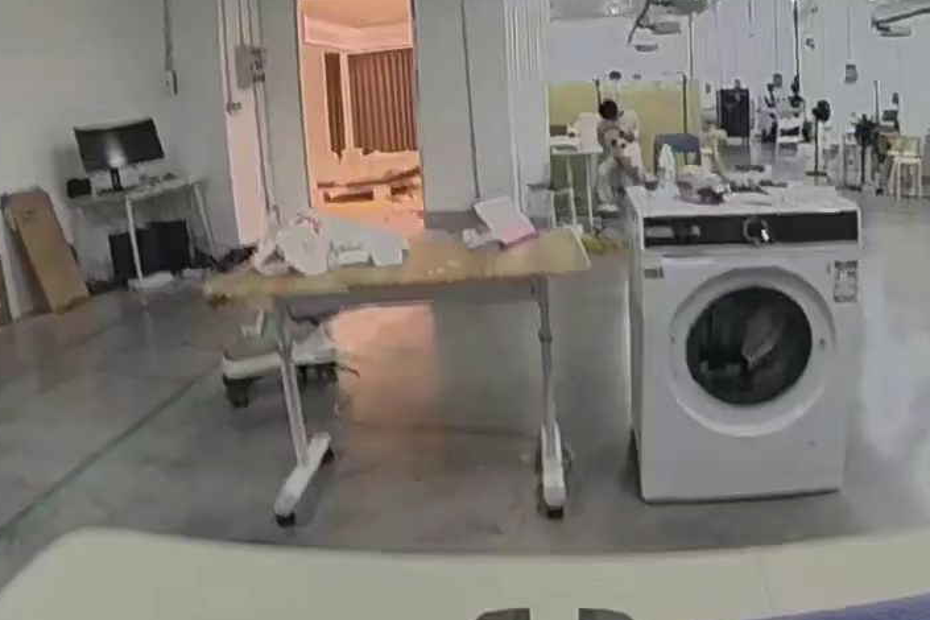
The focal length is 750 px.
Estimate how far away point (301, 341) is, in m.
3.156
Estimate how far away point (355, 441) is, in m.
2.567
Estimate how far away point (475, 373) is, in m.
3.247
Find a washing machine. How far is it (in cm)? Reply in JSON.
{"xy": [748, 288], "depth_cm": 195.3}
